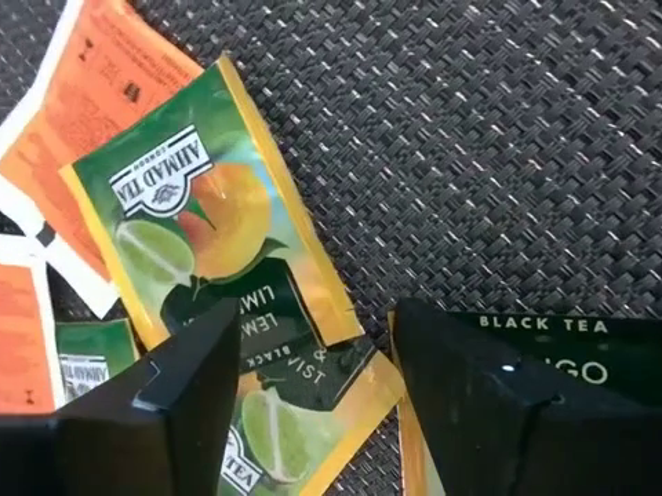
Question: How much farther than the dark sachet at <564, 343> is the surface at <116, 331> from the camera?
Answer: by 3.8 cm

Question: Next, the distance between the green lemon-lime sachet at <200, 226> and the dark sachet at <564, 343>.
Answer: That's roughly 9.2 cm.

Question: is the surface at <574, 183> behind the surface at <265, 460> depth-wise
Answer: no

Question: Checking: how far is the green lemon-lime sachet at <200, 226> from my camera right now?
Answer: The green lemon-lime sachet at <200, 226> sits about 12.2 cm away.

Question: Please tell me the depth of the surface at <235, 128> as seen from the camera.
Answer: Its depth is about 11.5 cm.

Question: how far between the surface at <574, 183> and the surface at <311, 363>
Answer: Best guess: 7.3 cm.

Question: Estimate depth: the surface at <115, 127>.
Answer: The camera is 12.9 cm from the surface at <115, 127>.

